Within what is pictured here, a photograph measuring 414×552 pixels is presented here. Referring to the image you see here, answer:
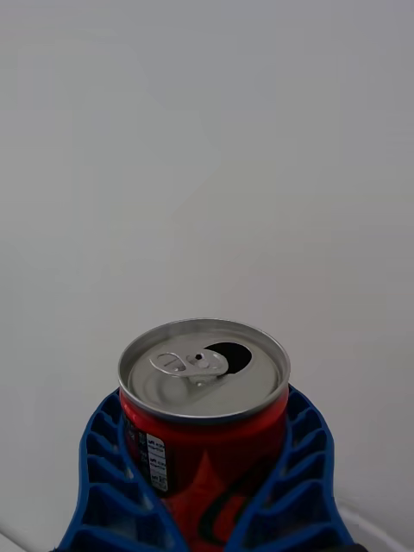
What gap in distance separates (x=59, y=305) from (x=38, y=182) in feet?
0.386

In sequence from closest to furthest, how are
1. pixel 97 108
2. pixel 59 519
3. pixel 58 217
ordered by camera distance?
pixel 97 108 < pixel 58 217 < pixel 59 519

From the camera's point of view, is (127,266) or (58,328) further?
(58,328)

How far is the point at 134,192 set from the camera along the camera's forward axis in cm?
26.2

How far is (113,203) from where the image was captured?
0.890ft

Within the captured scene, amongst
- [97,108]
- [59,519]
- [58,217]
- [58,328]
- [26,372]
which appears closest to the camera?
[97,108]

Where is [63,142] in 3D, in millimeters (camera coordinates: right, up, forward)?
(-121, 114, 286)

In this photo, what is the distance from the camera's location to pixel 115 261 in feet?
0.934

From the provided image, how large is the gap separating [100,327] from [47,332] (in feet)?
0.255

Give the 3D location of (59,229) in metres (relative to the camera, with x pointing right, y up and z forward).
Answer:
(-0.133, 0.043, 0.307)

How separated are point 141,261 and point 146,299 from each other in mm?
32

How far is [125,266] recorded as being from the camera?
28.2 cm

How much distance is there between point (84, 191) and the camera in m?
0.284

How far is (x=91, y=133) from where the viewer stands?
10.62 inches

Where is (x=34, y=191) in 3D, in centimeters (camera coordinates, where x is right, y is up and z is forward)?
(-15.9, 8.0, 31.3)

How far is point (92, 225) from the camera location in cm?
28.7

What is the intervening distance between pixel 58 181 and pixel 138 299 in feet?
0.417

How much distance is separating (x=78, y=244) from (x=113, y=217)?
0.162 ft

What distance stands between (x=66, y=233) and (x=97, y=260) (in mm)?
40

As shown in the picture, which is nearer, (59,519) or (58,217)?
(58,217)

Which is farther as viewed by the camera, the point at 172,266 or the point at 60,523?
the point at 60,523

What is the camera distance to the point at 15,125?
31.3cm

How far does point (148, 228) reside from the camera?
0.864ft
